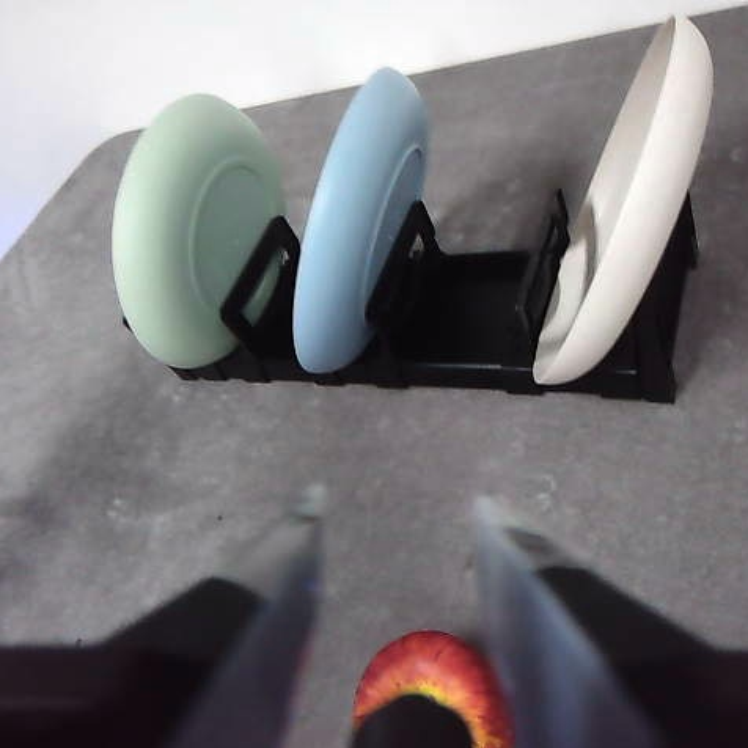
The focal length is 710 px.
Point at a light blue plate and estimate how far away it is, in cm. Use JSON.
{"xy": [355, 217], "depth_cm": 37.5}
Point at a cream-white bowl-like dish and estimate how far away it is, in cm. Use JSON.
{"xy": [629, 212], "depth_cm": 29.1}
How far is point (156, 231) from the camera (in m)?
0.438
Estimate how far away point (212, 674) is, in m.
0.074
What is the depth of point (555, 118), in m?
0.614
